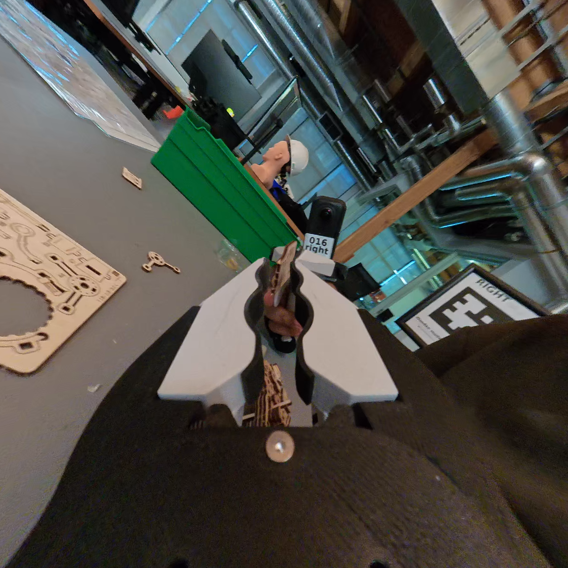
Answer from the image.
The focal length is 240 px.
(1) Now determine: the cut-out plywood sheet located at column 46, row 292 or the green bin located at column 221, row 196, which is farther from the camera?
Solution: the green bin
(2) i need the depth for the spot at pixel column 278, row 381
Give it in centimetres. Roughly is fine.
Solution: 22 cm
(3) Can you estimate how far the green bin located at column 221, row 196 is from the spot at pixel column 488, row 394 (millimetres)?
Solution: 458 mm
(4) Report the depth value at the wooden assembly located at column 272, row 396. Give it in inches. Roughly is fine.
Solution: 7 in
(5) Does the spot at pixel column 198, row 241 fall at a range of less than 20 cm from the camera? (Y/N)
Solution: N
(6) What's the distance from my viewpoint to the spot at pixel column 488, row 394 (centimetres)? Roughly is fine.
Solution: 27 cm
